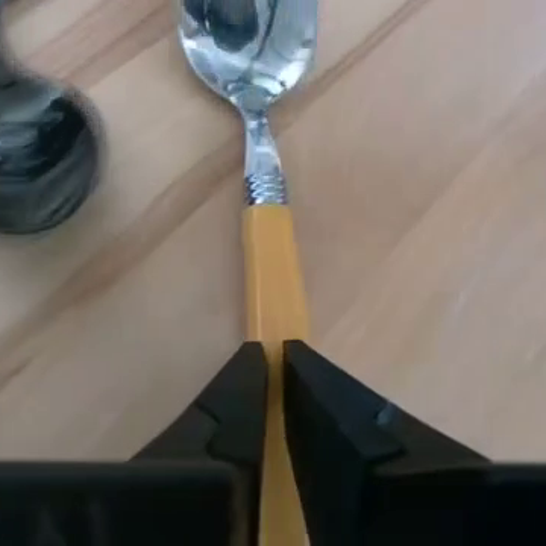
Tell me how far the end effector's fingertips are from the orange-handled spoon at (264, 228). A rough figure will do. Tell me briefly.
My estimate: 3 centimeters.

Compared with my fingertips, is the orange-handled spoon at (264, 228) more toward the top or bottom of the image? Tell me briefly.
The orange-handled spoon at (264, 228) is nearer the top of the image than the fingertips.

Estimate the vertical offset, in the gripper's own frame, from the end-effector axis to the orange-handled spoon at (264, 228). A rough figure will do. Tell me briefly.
Shift 3 centimeters up.

